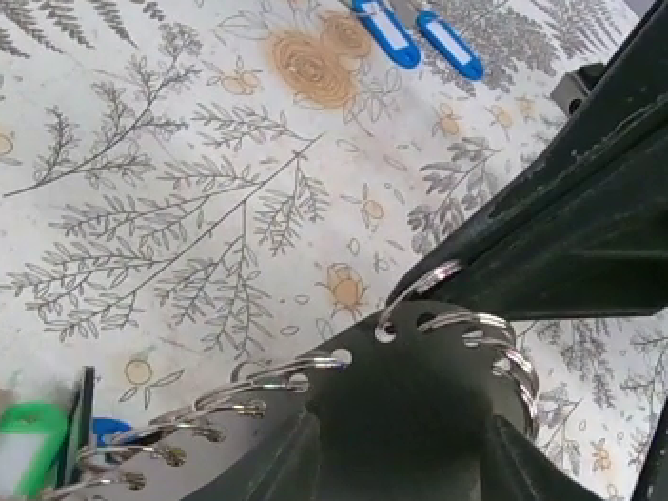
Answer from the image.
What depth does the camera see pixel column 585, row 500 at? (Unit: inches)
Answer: 3.7 in
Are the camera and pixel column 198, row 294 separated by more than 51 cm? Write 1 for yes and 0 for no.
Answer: 0
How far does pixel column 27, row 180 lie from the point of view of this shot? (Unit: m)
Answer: 0.249 m
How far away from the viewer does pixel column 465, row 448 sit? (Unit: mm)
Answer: 143 mm
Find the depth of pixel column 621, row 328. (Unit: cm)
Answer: 36.3 cm
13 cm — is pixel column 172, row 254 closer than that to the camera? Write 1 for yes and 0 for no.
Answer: 0
